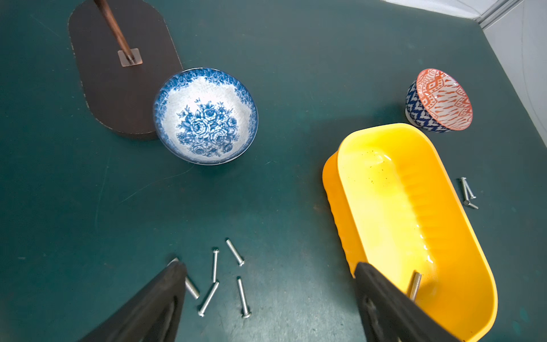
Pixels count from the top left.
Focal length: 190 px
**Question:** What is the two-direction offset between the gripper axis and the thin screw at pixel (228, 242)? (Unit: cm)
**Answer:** left 5.1 / down 9.6

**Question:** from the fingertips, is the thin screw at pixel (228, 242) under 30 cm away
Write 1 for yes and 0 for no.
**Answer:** 1

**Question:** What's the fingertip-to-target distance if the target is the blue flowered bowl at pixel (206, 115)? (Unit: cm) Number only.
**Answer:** 22.2

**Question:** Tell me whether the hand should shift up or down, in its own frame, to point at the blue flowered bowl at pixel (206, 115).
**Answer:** up

